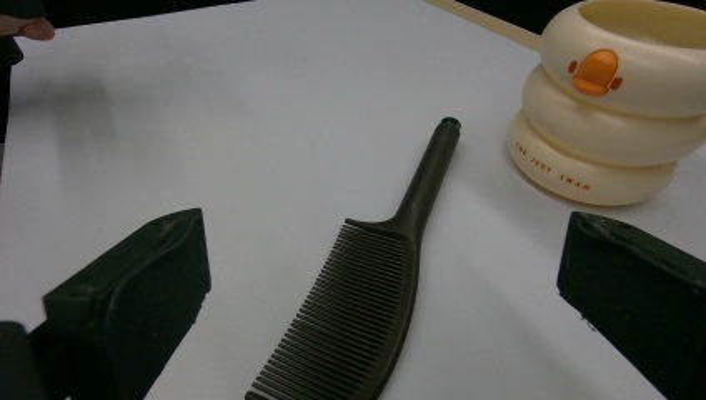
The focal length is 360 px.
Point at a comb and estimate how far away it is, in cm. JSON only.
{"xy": [367, 307], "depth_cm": 17.2}
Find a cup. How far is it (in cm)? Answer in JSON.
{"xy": [616, 107], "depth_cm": 18.5}
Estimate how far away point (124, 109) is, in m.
0.305
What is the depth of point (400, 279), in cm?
18.1
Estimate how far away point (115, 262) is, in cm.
6.1
